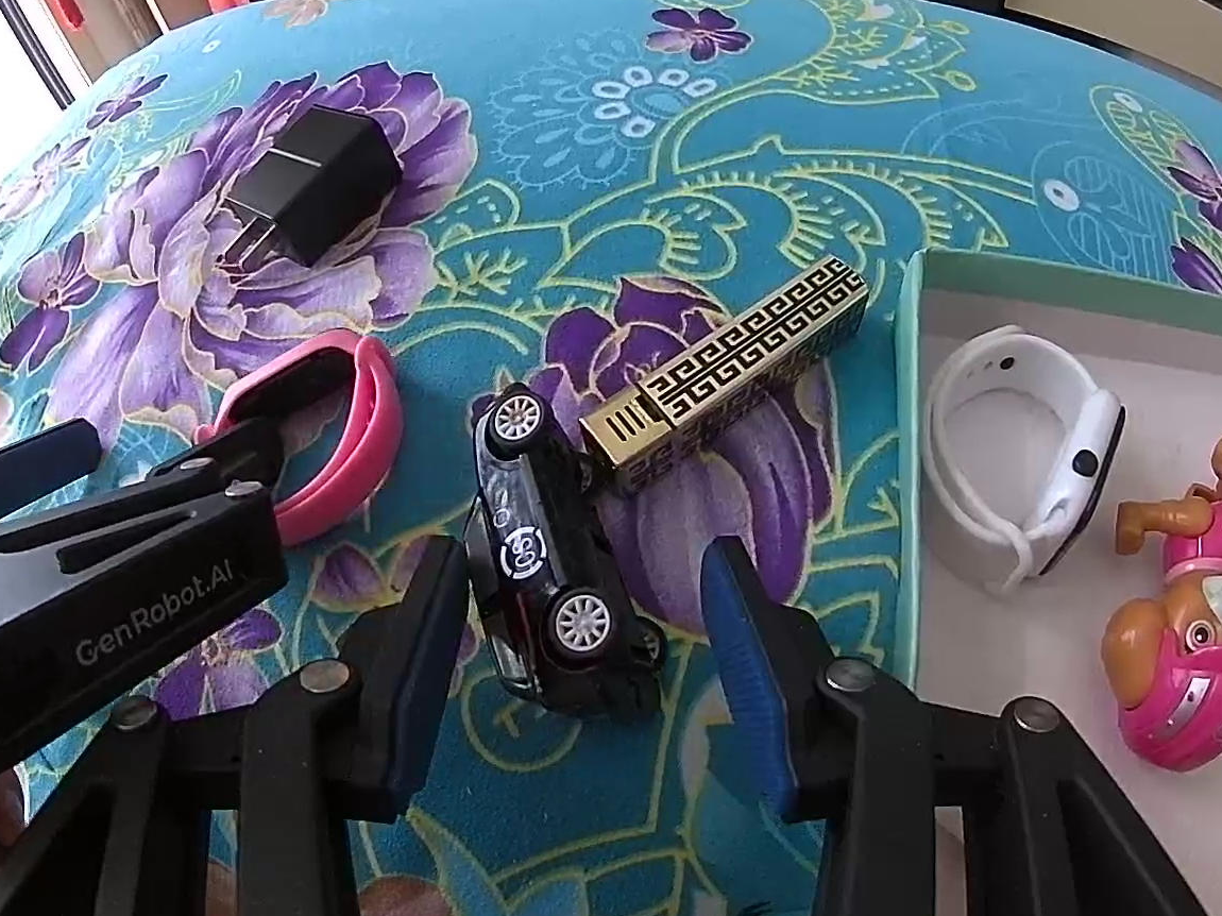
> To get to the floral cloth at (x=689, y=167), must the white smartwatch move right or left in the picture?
left
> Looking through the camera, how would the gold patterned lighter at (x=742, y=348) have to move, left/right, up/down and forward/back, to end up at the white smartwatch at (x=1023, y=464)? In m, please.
right: 0.071 m, down: 0.028 m and back: 0.014 m
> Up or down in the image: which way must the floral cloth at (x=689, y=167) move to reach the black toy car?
down
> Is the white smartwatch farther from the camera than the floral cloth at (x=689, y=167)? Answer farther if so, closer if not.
closer
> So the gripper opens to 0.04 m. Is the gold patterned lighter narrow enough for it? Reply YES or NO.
YES
